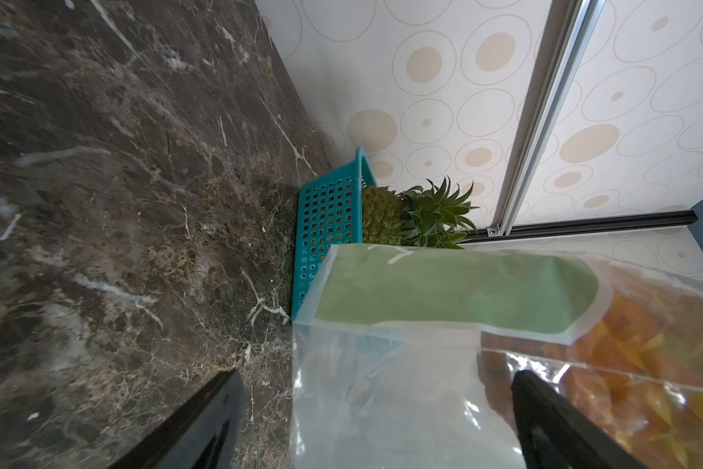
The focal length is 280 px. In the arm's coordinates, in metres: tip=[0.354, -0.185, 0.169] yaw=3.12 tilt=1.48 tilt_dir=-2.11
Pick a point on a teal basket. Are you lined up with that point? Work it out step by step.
Teal basket: pixel (329, 202)
Spot straight below the gripper: (11, 391)
Offset right in the image ~ 0.176 m
Offset up in the image ~ 0.221 m
Image right, in the arm's axes = (cos(yaw), sin(yaw)) = (cos(3.12), sin(3.12)) = (-1.000, 0.022)
Image up, in the arm's axes = (-sin(yaw), cos(yaw)) = (-0.022, -1.000)
Move = offset right * image right + offset up * image up = 0.176 * (-1.000, 0.022) + 0.221 * (-0.022, -1.000) = (-0.181, -0.217) m
Target = tip + move = (0.354, -0.185) + (-0.181, -0.217) = (0.173, -0.402) m
Distance to move = sqrt((-0.181)**2 + (-0.217)**2) = 0.283 m
Lined up (within 0.02 m)? 0.283 >= 0.02, so no
